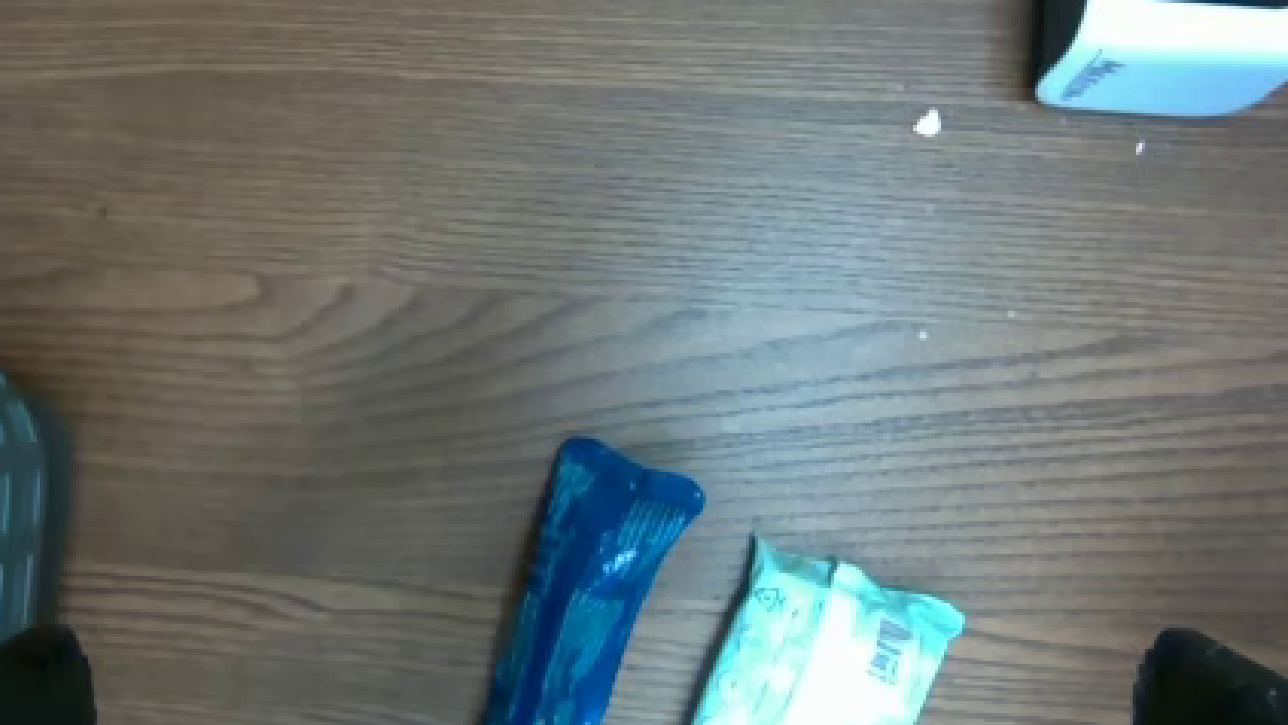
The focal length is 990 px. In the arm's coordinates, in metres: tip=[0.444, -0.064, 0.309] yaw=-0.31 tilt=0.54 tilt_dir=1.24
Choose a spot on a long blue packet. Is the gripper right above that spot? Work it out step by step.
Long blue packet: at (616, 516)
Spot straight below the gripper: (585, 485)
Error right in the picture ≈ 0.013 m
Error up in the picture ≈ -0.010 m
Picture right, in the arm's axes = (cos(yaw), sin(yaw)) = (cos(-0.31), sin(-0.31)) = (0.952, -0.305)
Picture up, in the arm's axes = (-sin(yaw), cos(yaw)) = (0.305, 0.952)
Move = error right × picture right + error up × picture up = 0.013 × (0.952, -0.305) + (-0.010) × (0.305, 0.952) = (0.009, -0.013) m
Goal = tip + move = (0.444, -0.064) + (0.009, -0.013) = (0.453, -0.077) m
Length of the move = √(0.009² + (-0.013)²) = 0.016 m
Lined up (within 0.02 m)? 0.016 < 0.02, so yes
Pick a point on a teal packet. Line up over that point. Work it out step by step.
Teal packet: at (832, 650)
Spot straight below the gripper: (585, 485)
Error right in the picture ≈ 0.095 m
Error up in the picture ≈ -0.060 m
Picture right, in the arm's axes = (cos(yaw), sin(yaw)) = (cos(-0.31), sin(-0.31)) = (0.952, -0.305)
Picture up, in the arm's axes = (-sin(yaw), cos(yaw)) = (0.305, 0.952)
Move = error right × picture right + error up × picture up = 0.095 × (0.952, -0.305) + (-0.060) × (0.305, 0.952) = (0.072, -0.086) m
Goal = tip + move = (0.444, -0.064) + (0.072, -0.086) = (0.516, -0.150) m
Length of the move = √(0.072² + (-0.086)²) = 0.112 m
Lined up to begin with (within 0.02 m)? 0.112 ≥ 0.02, so no
